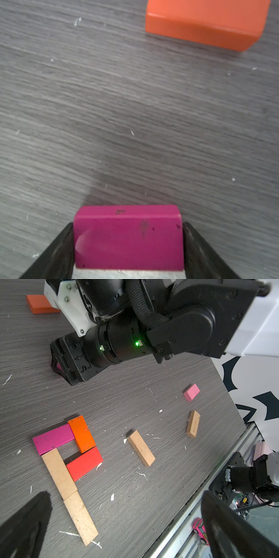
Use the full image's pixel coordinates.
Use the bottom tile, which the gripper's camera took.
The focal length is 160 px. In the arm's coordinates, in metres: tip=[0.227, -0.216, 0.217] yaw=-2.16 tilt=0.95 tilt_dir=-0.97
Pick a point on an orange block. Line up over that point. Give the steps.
Orange block: at (81, 433)
Where the gripper would land: (67, 488)
Offset right in the image ≈ 0.013 m
Offset up in the image ≈ 0.086 m
Image right, in the arm's axes = (cos(yaw), sin(yaw)) = (cos(-2.16), sin(-2.16)) = (-0.556, -0.831)
Image up, in the arm's axes = (-sin(yaw), cos(yaw)) = (0.831, -0.556)
Move = offset right · image right + offset up · image up = 0.013 · (-0.556, -0.831) + 0.086 · (0.831, -0.556) = (0.064, -0.059) m
New position = tip + move = (0.227, -0.216) + (0.064, -0.059) = (0.291, -0.275) m
Length of the move = √(0.064² + (-0.059)²) = 0.087 m
Lined up before moving (within 0.02 m)? 0.087 ≥ 0.02, so no
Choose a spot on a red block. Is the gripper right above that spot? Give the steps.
Red block: at (84, 463)
Where the gripper would land: (67, 488)
Offset right in the image ≈ 0.025 m
Offset up in the image ≈ 0.037 m
Image right, in the arm's axes = (cos(yaw), sin(yaw)) = (cos(-2.16), sin(-2.16)) = (-0.556, -0.831)
Image up, in the arm's axes = (-sin(yaw), cos(yaw)) = (0.831, -0.556)
Move = offset right · image right + offset up · image up = 0.025 · (-0.556, -0.831) + 0.037 · (0.831, -0.556) = (0.017, -0.041) m
New position = tip + move = (0.227, -0.216) + (0.017, -0.041) = (0.244, -0.257) m
Length of the move = √(0.017² + (-0.041)²) = 0.044 m
Lined up (within 0.02 m)? 0.044 ≥ 0.02, so no
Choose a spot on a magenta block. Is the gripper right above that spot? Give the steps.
Magenta block: at (54, 438)
Where the gripper would land: (67, 488)
Offset right in the image ≈ -0.030 m
Offset up in the image ≈ 0.072 m
Image right, in the arm's axes = (cos(yaw), sin(yaw)) = (cos(-2.16), sin(-2.16)) = (-0.556, -0.831)
Image up, in the arm's axes = (-sin(yaw), cos(yaw)) = (0.831, -0.556)
Move = offset right · image right + offset up · image up = -0.030 · (-0.556, -0.831) + 0.072 · (0.831, -0.556) = (0.077, -0.015) m
New position = tip + move = (0.227, -0.216) + (0.077, -0.015) = (0.304, -0.231) m
Length of the move = √(0.077² + (-0.015)²) = 0.078 m
Lined up (within 0.02 m)? 0.078 ≥ 0.02, so no
